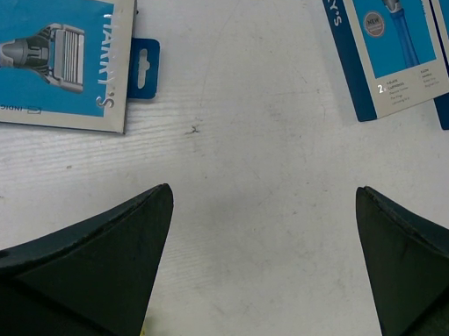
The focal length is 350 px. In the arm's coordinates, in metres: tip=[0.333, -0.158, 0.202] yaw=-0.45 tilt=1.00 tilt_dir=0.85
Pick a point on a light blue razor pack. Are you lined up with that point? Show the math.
Light blue razor pack: at (72, 64)
Where the gripper would land if lowered straight down: (197, 180)
Offset right in the image ≈ -0.100 m
Offset up in the image ≈ 0.087 m
Image right, in the arm's axes = (cos(yaw), sin(yaw)) = (cos(-0.45), sin(-0.45)) = (0.900, -0.435)
Image up, in the arm's axes = (-sin(yaw), cos(yaw)) = (0.435, 0.900)
Move = offset right × image right + offset up × image up = -0.100 × (0.900, -0.435) + 0.087 × (0.435, 0.900) = (-0.052, 0.122) m
Target = tip + move = (0.333, -0.158) + (-0.052, 0.122) = (0.281, -0.036) m
Distance to move = √((-0.052)² + 0.122²) = 0.133 m
Lined up (within 0.02 m)? 0.133 ≥ 0.02, so no
